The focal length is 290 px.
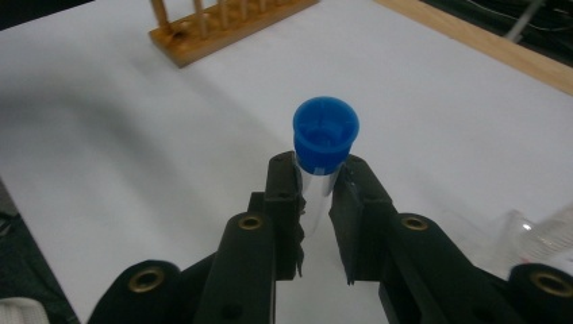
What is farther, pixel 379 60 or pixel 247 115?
pixel 379 60

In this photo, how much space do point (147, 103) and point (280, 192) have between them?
28.2 cm

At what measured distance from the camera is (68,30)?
0.378m

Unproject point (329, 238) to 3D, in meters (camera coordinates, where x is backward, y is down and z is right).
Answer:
(-0.235, 0.061, 0.034)

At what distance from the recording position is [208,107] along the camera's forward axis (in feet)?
1.016

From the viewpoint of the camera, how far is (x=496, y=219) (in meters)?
0.249

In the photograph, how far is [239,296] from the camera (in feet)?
0.156

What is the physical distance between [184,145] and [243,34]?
181 mm

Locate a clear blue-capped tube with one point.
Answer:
[325,139]

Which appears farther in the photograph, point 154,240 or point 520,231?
point 154,240

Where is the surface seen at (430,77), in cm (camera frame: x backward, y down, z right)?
(-35.0, -10.1, 17.3)

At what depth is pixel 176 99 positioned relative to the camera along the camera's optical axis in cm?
31.5

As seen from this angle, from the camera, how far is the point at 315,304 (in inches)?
8.15

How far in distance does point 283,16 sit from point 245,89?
150 millimetres

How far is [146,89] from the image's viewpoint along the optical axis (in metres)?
0.322

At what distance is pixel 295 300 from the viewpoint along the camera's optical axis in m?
0.208

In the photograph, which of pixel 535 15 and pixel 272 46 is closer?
pixel 272 46

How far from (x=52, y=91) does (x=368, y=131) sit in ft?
1.118
